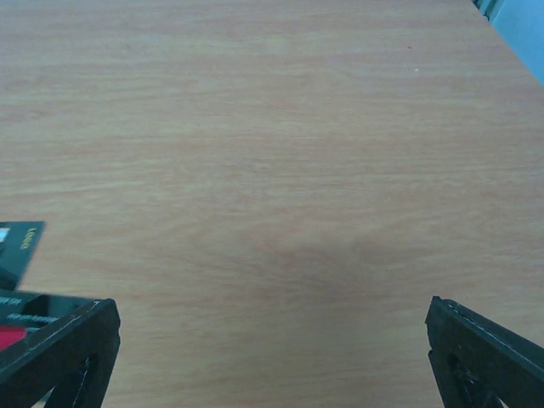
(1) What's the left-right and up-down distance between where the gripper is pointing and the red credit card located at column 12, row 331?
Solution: 14.5 cm to the left / 7.5 cm down
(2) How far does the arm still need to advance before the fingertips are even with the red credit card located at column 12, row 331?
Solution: 6.3 cm
